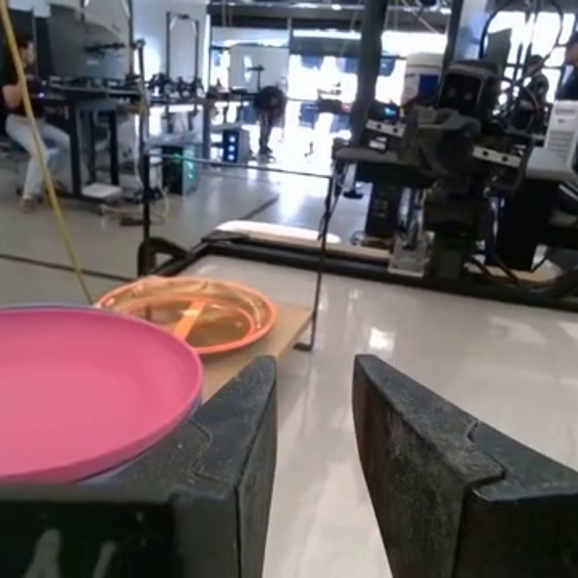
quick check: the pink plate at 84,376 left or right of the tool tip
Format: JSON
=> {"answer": "left"}
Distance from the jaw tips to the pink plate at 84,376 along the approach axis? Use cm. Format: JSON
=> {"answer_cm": 21.1}
